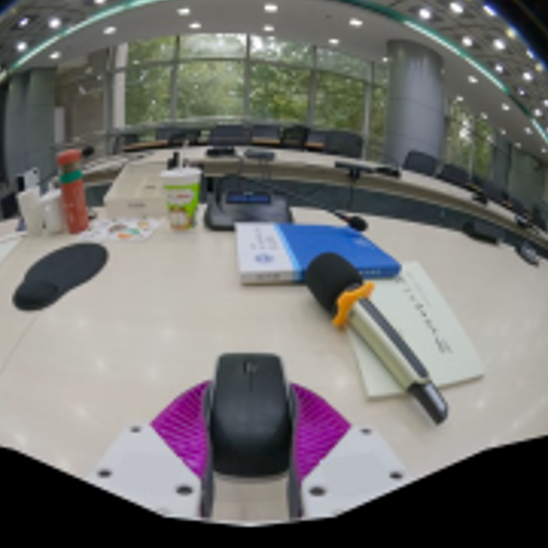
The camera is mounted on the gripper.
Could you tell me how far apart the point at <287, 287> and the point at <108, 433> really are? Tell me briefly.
About 0.33 meters apart.
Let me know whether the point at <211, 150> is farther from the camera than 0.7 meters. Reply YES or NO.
YES
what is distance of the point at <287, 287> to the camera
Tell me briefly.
Looks like 0.43 meters.
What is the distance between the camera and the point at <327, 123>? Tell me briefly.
Roughly 4.83 meters from the viewpoint.
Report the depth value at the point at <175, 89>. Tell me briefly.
Estimated at 3.98 meters.
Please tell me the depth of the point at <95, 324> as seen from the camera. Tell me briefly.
Roughly 0.30 meters from the viewpoint.
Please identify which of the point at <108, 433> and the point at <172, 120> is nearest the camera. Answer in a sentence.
The point at <108, 433> is in front.
